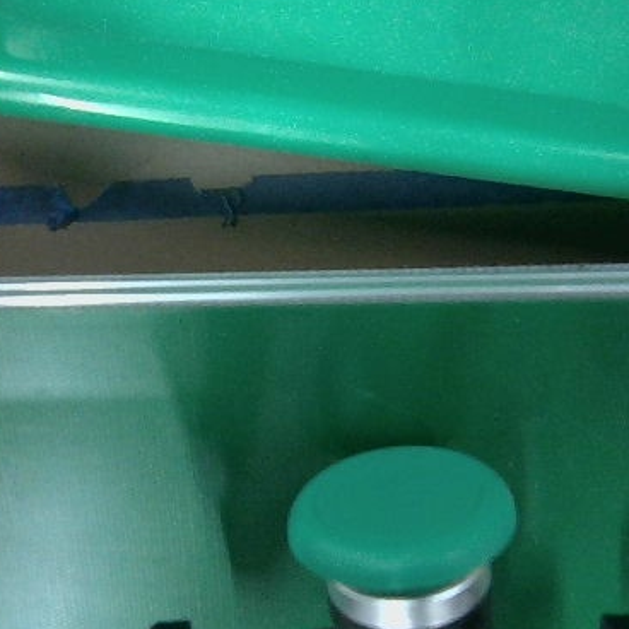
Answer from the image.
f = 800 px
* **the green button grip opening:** 4 cm
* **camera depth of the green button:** 14 cm
